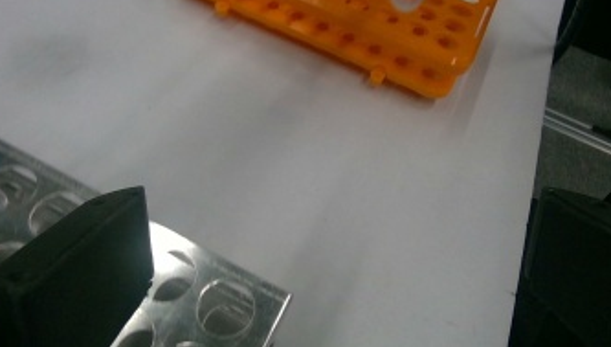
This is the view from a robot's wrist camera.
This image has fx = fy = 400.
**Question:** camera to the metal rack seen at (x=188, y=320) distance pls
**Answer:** 5.1 in

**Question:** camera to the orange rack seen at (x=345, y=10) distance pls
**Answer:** 10.9 in

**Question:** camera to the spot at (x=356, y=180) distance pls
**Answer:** 10.1 in

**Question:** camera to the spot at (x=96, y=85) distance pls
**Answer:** 10.7 in

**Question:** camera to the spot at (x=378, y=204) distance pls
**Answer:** 9.8 in

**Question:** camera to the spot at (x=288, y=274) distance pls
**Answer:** 8.5 in

